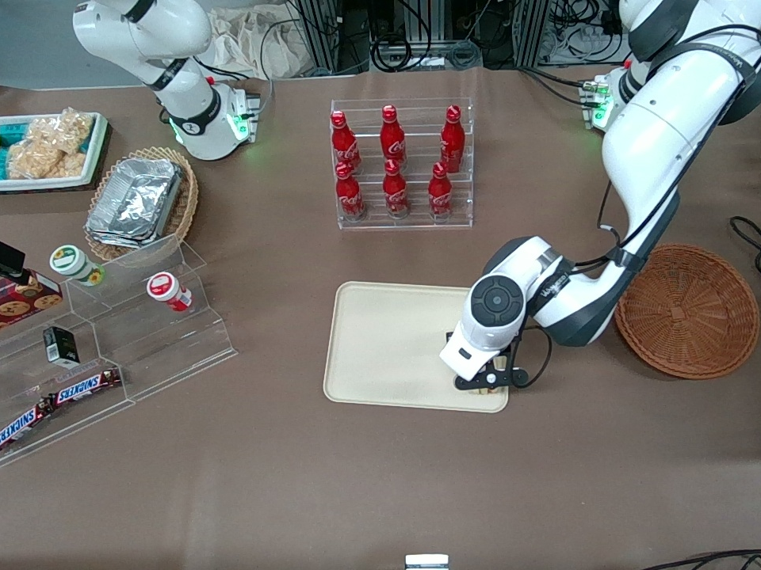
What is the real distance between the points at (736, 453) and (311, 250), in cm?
96.3
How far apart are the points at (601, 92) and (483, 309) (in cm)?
86.7
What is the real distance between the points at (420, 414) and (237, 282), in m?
0.51
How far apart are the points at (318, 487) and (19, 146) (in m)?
1.08
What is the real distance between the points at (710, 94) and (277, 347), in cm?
88.6
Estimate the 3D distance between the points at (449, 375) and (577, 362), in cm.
26.4
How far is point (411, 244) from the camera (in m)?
1.18
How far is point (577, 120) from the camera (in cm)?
128.4
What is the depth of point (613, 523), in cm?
94.8
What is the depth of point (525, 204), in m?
1.21
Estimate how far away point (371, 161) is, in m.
1.26
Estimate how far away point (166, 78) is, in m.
1.07
